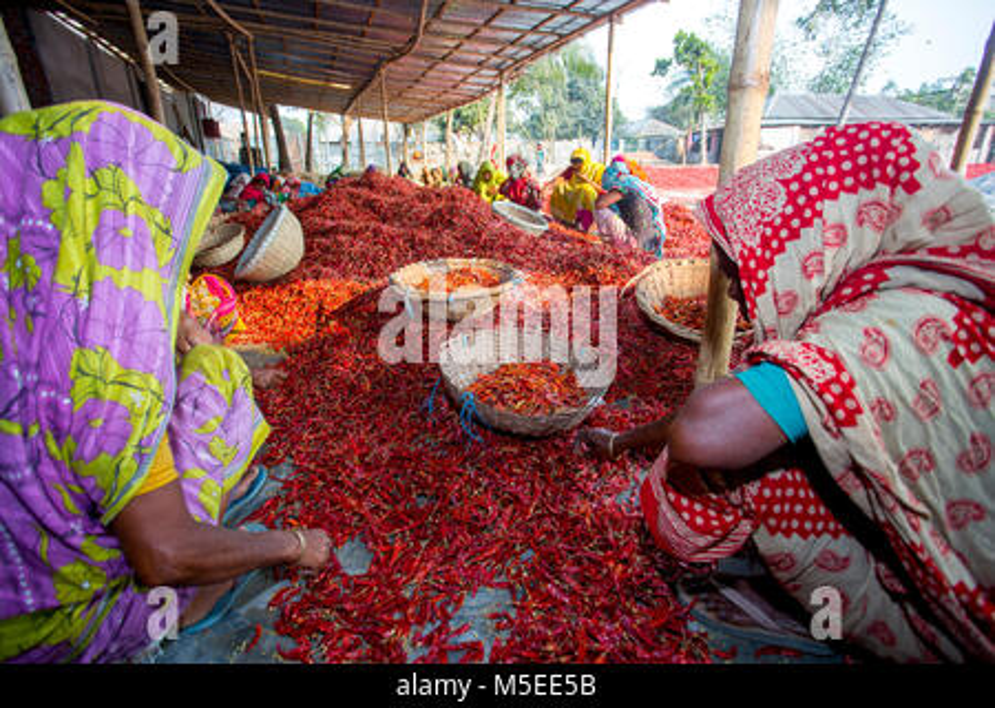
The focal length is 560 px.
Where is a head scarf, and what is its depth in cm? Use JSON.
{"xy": [644, 195], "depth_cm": 368.9}
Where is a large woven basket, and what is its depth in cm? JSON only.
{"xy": [494, 355], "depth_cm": 188.3}
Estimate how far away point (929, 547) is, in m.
0.88
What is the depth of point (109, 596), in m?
0.95
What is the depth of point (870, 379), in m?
0.85
